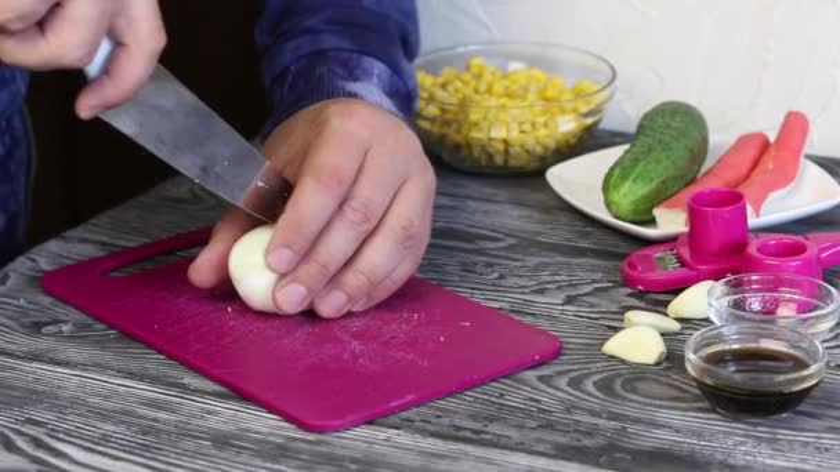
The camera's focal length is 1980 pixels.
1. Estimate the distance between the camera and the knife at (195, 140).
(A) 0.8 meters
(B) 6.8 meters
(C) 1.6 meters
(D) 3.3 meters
(C) 1.6 meters
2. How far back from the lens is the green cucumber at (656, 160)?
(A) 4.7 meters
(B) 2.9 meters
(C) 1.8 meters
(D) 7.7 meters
(C) 1.8 meters
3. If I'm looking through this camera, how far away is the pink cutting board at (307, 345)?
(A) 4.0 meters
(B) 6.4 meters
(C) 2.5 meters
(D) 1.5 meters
(D) 1.5 meters
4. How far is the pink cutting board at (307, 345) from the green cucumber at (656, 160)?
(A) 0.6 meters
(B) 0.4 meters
(B) 0.4 meters
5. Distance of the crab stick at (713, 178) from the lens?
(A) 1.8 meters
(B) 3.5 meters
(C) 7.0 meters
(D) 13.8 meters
(A) 1.8 meters
